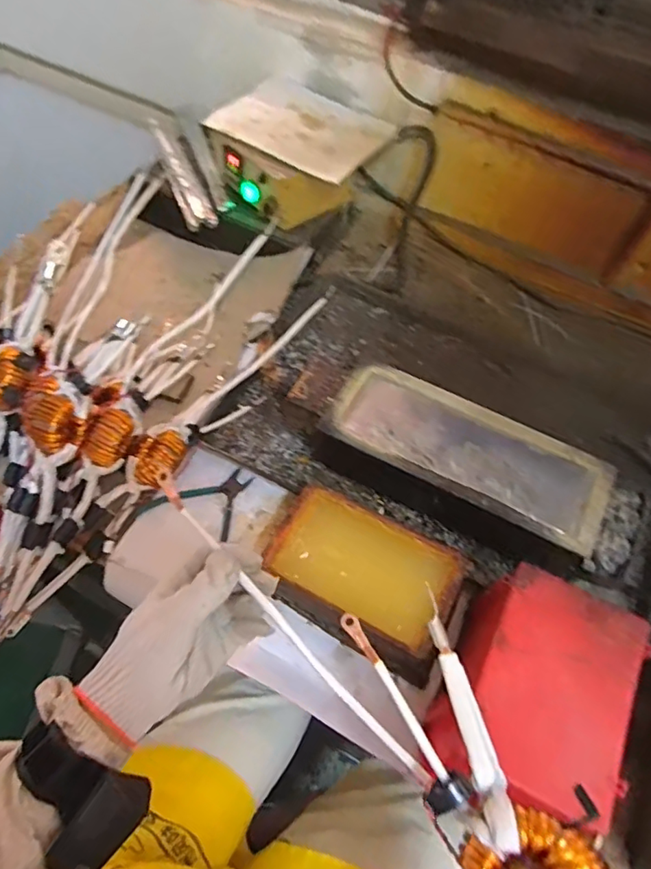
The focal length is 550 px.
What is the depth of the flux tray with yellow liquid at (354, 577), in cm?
62.3
